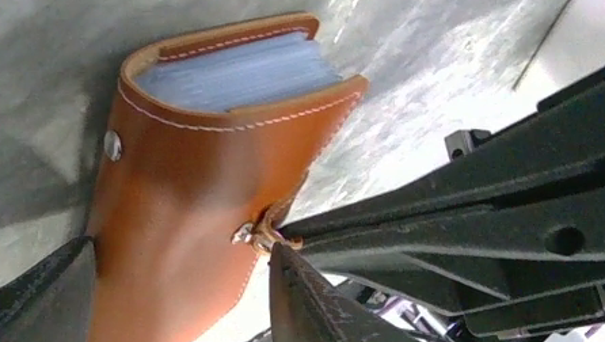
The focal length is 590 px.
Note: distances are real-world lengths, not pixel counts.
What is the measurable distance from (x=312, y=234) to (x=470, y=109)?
22.4 cm

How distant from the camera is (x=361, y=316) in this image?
98mm

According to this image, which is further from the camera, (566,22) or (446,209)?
(566,22)

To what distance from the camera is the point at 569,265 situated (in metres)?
0.190

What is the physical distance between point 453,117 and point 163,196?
26.4 cm

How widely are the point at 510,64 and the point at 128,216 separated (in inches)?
11.83

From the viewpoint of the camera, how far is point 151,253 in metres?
0.144

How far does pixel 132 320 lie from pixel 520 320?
130mm

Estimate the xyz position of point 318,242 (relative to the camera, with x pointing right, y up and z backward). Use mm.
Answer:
(4, -22, -183)

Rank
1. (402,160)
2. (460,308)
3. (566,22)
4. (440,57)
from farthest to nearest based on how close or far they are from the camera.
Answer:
(566,22), (402,160), (440,57), (460,308)

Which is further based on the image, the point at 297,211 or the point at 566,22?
the point at 566,22

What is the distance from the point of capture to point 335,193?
30.5 cm

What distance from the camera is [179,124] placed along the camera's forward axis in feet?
0.391

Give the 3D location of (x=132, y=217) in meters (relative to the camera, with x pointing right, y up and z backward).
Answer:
(-0.041, -0.011, -0.136)

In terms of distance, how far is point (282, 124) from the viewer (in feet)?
0.445

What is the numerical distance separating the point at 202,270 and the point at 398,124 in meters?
0.166

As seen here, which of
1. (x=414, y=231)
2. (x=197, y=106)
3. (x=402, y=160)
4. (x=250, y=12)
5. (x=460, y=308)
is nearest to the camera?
(x=197, y=106)

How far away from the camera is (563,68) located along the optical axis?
391 millimetres

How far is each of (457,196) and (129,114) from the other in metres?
0.103

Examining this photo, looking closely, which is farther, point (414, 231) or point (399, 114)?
point (399, 114)

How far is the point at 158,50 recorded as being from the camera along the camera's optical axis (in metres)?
0.129

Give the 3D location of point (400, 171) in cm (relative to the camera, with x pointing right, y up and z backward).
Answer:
(5.7, -0.1, -36.3)

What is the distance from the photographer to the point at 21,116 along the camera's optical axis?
116 millimetres
